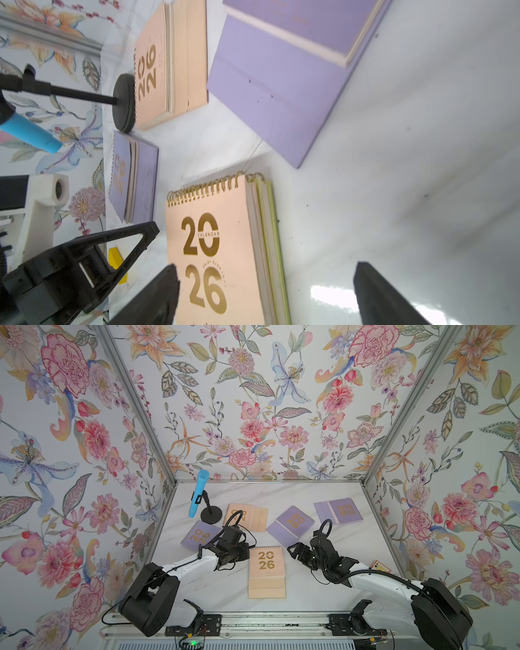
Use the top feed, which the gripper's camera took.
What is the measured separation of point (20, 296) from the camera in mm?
169

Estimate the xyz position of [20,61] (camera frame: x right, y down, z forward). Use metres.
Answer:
(-0.629, -0.245, 0.558)

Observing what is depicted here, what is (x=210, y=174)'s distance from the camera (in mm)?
244

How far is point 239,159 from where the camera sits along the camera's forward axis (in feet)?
0.692

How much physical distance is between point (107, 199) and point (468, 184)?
69.8 cm

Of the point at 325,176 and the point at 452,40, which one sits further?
the point at 325,176

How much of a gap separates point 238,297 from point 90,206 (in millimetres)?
654

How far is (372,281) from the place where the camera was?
82mm

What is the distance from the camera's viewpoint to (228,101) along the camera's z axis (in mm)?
220

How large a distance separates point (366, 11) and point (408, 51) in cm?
3.7

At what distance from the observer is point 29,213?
7.97 inches

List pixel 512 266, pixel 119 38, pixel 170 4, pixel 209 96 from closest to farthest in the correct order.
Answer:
pixel 512 266
pixel 209 96
pixel 170 4
pixel 119 38

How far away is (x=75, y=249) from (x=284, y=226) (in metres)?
0.206

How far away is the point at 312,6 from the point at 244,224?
0.159 m

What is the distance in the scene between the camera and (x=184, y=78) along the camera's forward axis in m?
0.285

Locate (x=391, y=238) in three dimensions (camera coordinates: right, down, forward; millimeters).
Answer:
(77, 42, 120)

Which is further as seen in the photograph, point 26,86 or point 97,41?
point 97,41

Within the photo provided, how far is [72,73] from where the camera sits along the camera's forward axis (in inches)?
24.97

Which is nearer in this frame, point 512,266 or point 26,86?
point 512,266

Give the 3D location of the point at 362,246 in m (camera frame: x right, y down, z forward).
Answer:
(0.065, 0.050, 0.131)

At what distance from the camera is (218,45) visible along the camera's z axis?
0.233 metres

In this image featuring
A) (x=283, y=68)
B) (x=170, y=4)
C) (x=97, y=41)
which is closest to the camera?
(x=283, y=68)

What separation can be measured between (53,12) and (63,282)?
0.687 m
